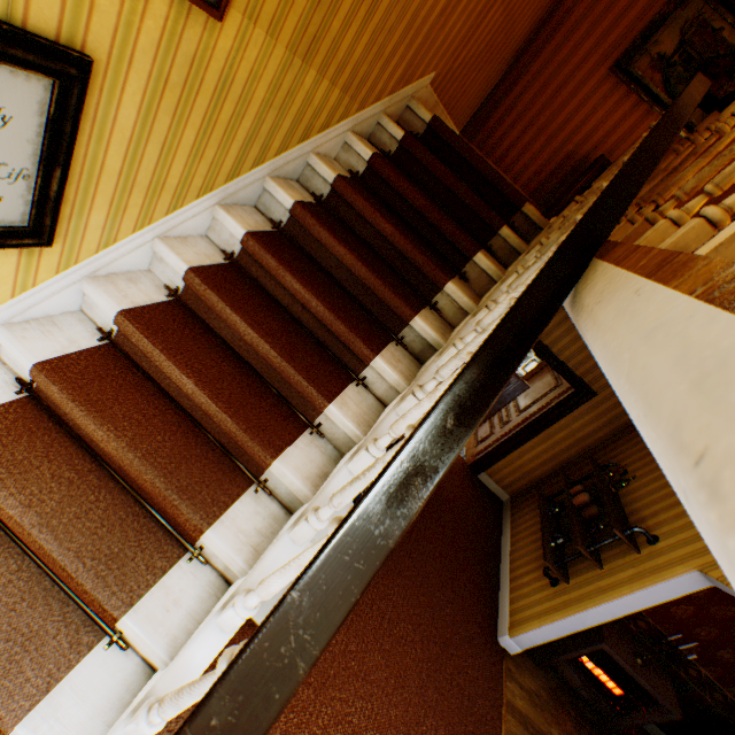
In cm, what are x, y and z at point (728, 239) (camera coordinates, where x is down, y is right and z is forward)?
(-37, 105, 107)

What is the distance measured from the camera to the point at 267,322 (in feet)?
6.92

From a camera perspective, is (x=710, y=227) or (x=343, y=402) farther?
(x=343, y=402)

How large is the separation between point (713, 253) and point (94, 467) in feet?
8.29

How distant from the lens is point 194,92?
1581mm

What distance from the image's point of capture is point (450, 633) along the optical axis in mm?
4062

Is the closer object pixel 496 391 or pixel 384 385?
pixel 496 391

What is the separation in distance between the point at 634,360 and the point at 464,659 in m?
4.55

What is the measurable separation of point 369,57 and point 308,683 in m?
4.54

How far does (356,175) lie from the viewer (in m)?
2.85

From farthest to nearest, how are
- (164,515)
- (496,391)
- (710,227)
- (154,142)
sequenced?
1. (164,515)
2. (154,142)
3. (710,227)
4. (496,391)

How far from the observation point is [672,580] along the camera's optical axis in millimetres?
3400

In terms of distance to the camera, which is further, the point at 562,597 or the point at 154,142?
the point at 562,597

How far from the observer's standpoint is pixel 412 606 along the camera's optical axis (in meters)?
3.99

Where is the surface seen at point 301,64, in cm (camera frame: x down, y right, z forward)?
(-159, -35, 193)

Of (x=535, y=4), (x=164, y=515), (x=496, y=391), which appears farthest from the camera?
(x=535, y=4)

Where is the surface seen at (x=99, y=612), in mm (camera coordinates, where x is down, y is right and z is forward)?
(970, -1060, 1453)

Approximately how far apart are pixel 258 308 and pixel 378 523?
1.60m

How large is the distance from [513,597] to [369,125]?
18.1 ft

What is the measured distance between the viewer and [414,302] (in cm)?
246

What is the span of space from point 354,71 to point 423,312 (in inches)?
61.6

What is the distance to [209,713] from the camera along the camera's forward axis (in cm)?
69

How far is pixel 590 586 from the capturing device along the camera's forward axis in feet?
13.0
